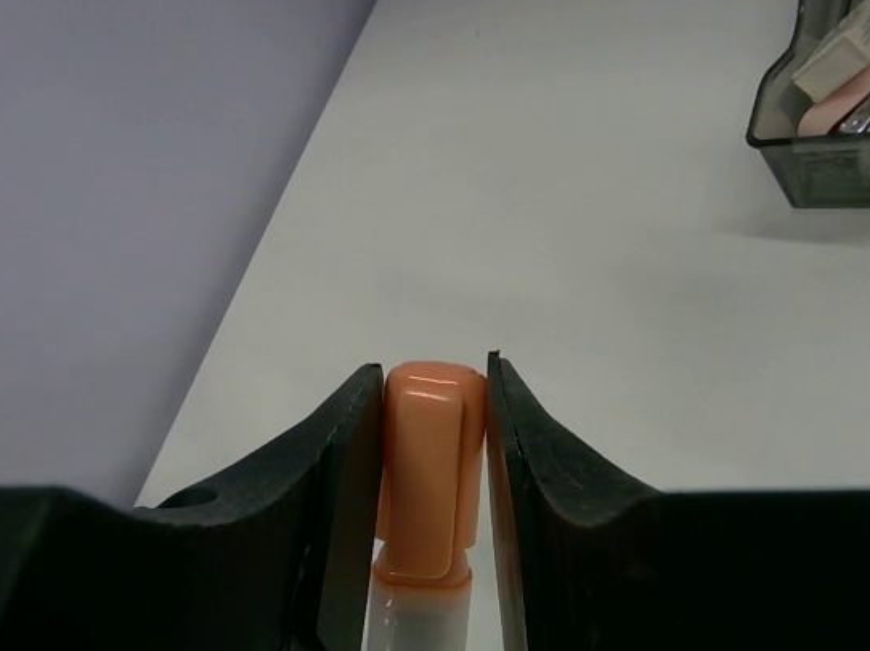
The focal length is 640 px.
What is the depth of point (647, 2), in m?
0.43
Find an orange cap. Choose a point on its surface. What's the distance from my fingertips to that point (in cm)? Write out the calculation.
Where the fingertips would meet: at (435, 378), depth ~ 14.9 cm
Orange cap: at (434, 404), depth ~ 13.1 cm
Forward = object depth - fingertip depth = 13.1 - 14.9 = -1.8 cm
Right of the fingertips ~ 0.0 cm
Down from the fingertips ~ 0.3 cm
Straight-line distance = sqrt(forward**2 + right**2 + down**2) = sqrt((-1.8)**2 + 0.0**2 + 0.3**2) = 1.8 cm
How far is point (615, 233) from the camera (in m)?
0.37
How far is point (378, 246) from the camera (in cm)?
50.1
